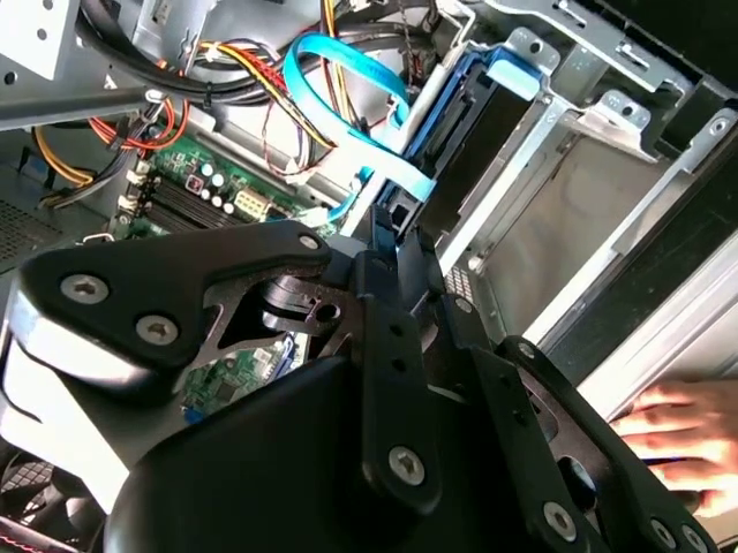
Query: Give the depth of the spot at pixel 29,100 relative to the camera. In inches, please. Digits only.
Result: 7.8
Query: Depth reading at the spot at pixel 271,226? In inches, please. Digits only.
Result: 4.3
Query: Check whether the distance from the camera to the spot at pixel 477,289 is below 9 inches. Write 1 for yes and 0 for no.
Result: 0
